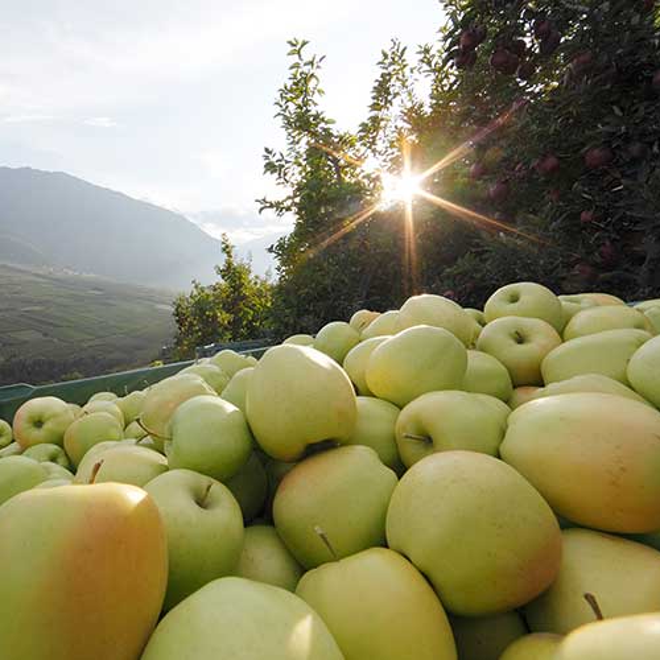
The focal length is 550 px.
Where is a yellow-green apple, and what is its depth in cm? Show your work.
Location: (474, 532)
Endpoints: (403, 477), (545, 588)
Size in pixels = √((545 − 403)² + (588 − 477)²) = 180 px
Actual size ≈ 8.2 cm
Distance = focal length × actual size / size in pixels = 550 × 8.2 / 180 = 25.1 cm
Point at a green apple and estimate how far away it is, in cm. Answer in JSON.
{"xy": [601, 461], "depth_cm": 26.4}
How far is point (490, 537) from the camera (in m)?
0.245
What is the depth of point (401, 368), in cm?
37.7
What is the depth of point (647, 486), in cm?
25.6
